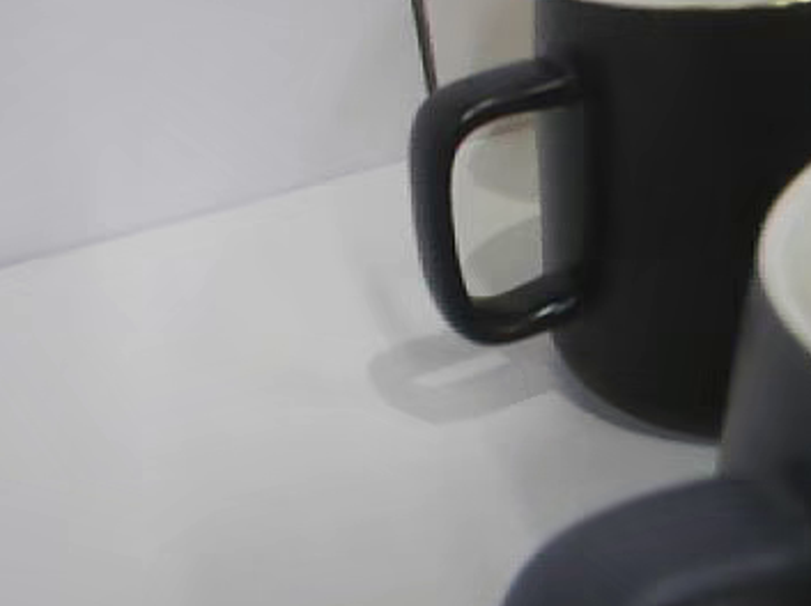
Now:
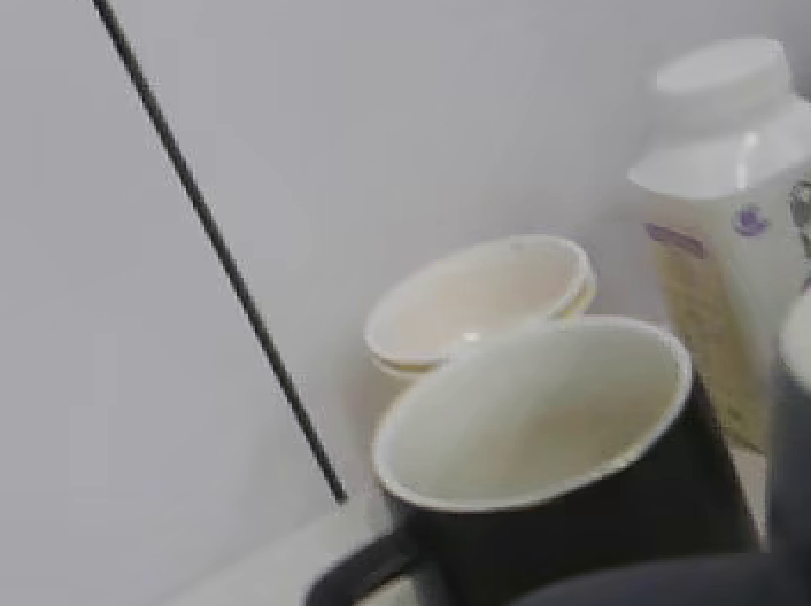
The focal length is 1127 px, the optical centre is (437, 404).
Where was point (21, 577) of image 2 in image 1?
[70, 124]
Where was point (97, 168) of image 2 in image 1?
out of view
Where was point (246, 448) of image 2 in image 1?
[348, 46]
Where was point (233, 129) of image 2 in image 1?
out of view
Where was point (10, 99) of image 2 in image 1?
out of view
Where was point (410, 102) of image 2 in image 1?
out of view
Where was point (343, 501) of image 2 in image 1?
hidden
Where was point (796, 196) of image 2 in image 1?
out of view
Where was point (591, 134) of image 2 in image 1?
out of view
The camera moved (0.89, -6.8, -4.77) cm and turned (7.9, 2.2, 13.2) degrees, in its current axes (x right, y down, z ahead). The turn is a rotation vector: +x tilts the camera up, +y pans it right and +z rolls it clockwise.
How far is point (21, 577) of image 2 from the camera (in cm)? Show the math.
Same point in image 1: (70, 124)
Lens distortion: small
Without the rotation = (70, 124) rotated by (-7.9, -2.2, -13.2) degrees = (-7, 375)
Disparity in y = 375 − 577 = -202 px
Pixels from centre = 375 − 404 = -29 px
Depth = (focal length × move down − pixels from centre × move ahead) ÷ disparity = (1127 × (-6.8) − (-29) × (-4.77)) ÷ (-202) = (-7663.6 − 138.33) ÷ (-202) = -7801.93 ÷ (-202) = 38.6 cm
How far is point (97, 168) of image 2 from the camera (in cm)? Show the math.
Same point in image 1: out of view, so can't triangulate
Depth ≈ 35.9 cm
